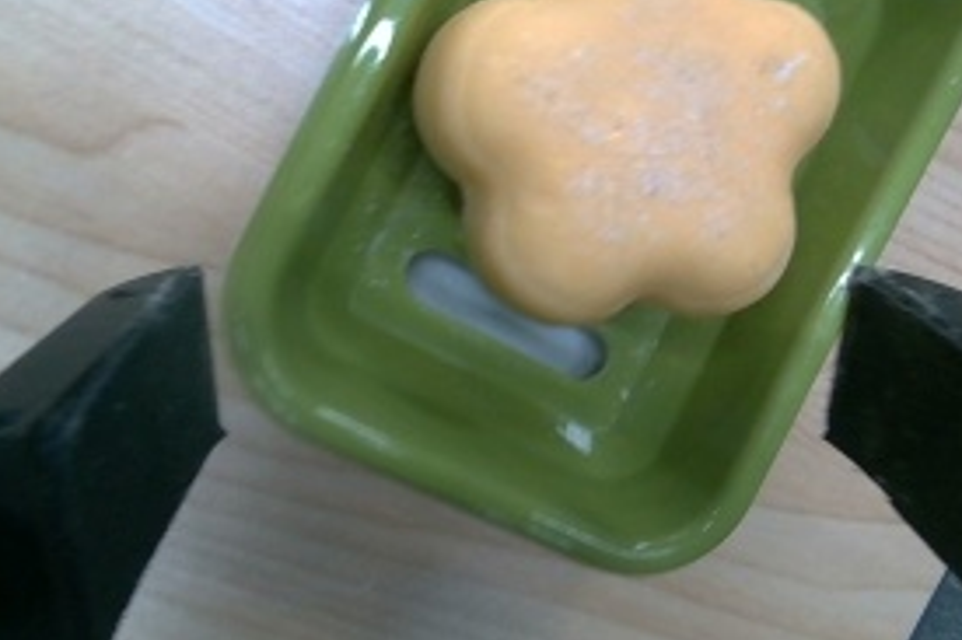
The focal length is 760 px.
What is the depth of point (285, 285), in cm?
11.3
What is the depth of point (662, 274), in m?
0.113
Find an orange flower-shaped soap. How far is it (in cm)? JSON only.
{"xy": [627, 85], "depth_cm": 9.9}
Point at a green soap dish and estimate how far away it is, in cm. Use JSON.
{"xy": [613, 459], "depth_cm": 14.5}
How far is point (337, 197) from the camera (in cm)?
11.8
